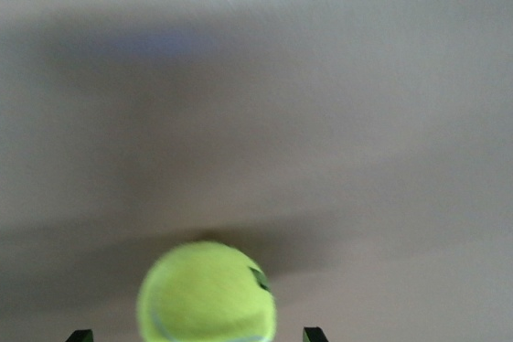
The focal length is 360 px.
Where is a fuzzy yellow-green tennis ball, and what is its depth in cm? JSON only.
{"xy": [205, 303], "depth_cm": 15.5}
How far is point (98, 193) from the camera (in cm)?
18.1
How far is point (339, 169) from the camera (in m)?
0.183
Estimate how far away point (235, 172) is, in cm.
18.0
